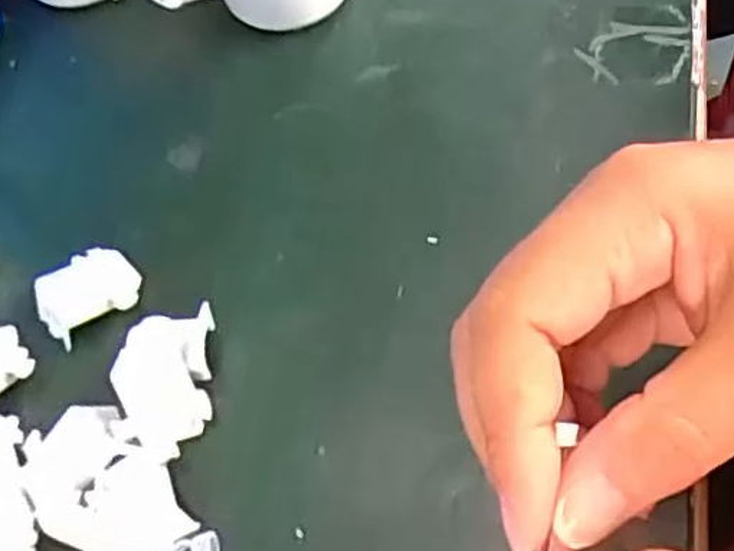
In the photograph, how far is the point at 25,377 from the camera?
324 millimetres

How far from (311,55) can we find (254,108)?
3.5 cm

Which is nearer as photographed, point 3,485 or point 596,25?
point 3,485

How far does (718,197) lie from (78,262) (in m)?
0.242

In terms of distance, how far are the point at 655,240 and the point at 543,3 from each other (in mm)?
217

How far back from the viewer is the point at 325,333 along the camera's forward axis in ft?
1.013

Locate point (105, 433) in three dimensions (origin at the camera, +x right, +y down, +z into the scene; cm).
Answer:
(-8.0, 4.9, 30.2)

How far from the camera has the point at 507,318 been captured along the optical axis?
17.1 centimetres

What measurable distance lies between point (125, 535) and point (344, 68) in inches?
7.47

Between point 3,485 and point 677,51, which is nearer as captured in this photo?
point 3,485

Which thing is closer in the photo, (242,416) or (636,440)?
(636,440)

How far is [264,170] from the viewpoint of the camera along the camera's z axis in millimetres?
335

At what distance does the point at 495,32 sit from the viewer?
13.94 inches

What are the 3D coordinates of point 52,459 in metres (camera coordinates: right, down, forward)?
(-0.095, 0.056, 0.302)

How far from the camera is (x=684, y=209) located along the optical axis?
0.170m

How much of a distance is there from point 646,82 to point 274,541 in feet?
0.691

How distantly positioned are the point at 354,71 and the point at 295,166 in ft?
0.183

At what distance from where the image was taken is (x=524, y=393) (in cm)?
17.0

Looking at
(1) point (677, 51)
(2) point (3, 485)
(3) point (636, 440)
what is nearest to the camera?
(3) point (636, 440)

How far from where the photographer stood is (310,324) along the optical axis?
309mm

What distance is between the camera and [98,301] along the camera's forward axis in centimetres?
32.8

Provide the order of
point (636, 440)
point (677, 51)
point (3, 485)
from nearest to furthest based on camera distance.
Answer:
1. point (636, 440)
2. point (3, 485)
3. point (677, 51)

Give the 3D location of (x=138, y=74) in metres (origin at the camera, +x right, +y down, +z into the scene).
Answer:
(-0.096, -0.089, 0.389)
